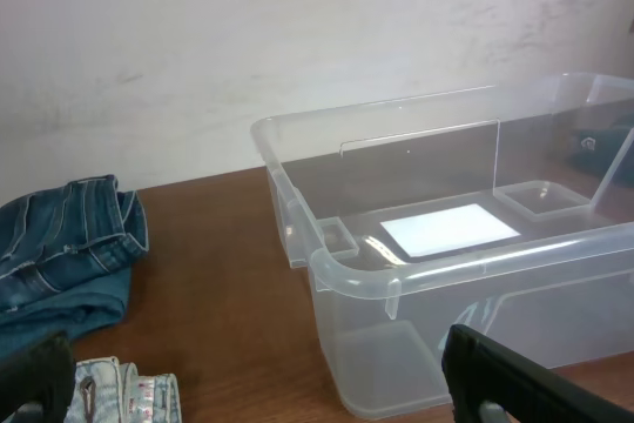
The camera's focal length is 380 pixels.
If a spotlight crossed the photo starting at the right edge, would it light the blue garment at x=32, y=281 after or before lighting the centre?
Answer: after
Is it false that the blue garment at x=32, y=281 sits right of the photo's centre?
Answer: yes
